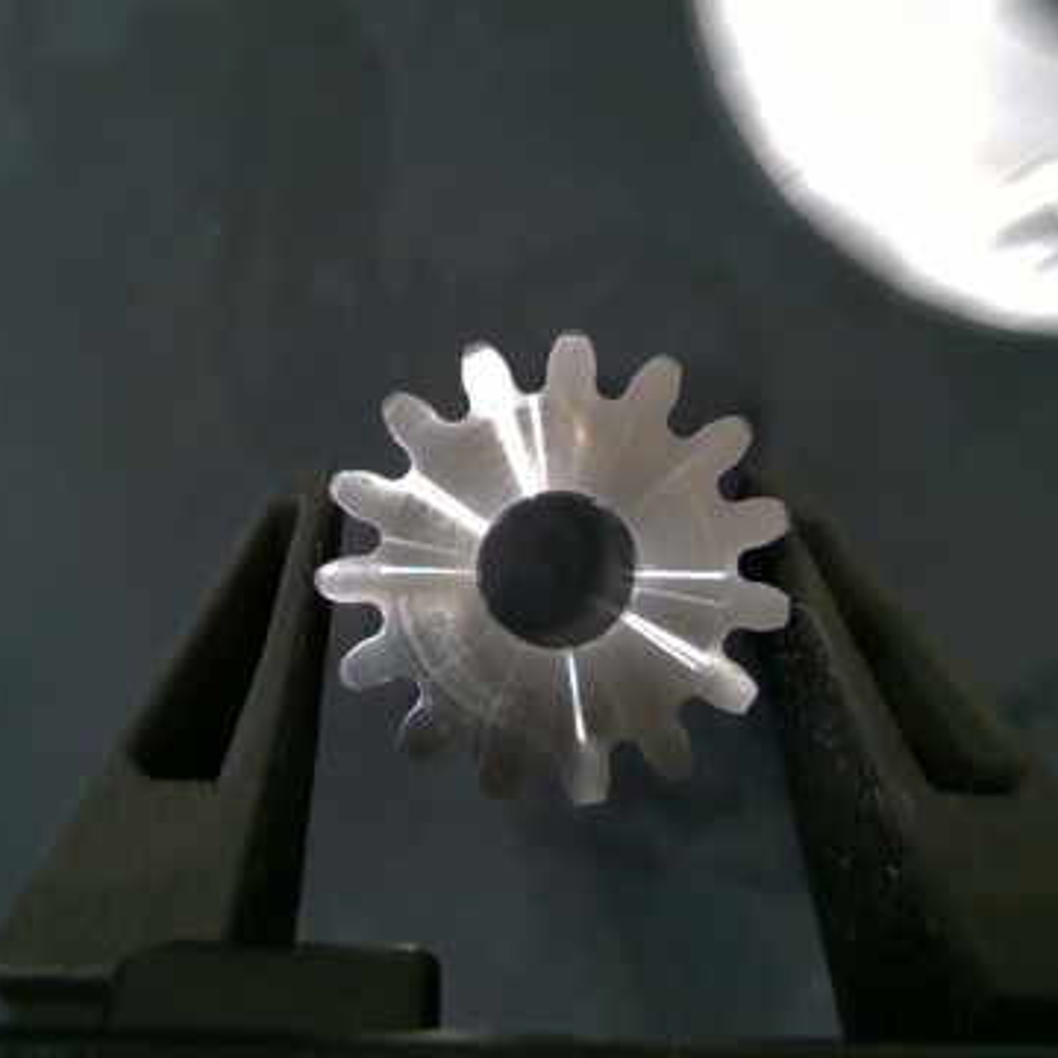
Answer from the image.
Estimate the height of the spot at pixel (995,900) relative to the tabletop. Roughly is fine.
approximately 11cm
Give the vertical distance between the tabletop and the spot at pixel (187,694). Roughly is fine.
approximately 10cm
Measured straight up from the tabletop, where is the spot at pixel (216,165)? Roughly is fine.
approximately 0cm
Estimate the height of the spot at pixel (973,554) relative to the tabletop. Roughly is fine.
approximately 0cm
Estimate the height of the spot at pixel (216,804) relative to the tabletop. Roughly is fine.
approximately 11cm
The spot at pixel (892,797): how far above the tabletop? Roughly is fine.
approximately 10cm
